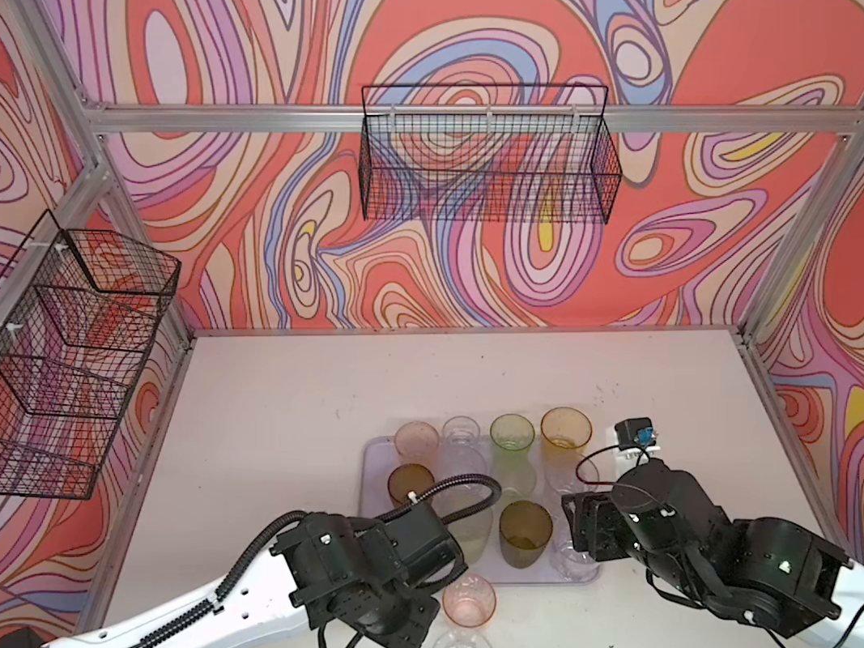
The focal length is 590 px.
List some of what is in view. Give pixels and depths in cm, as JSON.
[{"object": "bright green cup", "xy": [512, 434], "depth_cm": 103.6}, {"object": "peach cup", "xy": [417, 441], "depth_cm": 101.3}, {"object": "clear faceted cup back", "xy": [583, 569], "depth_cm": 85.4}, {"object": "yellow plastic cup", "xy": [563, 428], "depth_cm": 102.5}, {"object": "small clear cup", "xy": [461, 434], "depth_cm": 103.0}]
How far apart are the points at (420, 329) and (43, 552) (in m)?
0.76
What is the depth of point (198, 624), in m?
0.44
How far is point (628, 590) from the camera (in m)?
0.90
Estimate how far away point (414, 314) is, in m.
1.25
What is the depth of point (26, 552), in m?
0.81
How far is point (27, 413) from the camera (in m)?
0.76
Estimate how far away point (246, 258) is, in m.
1.14
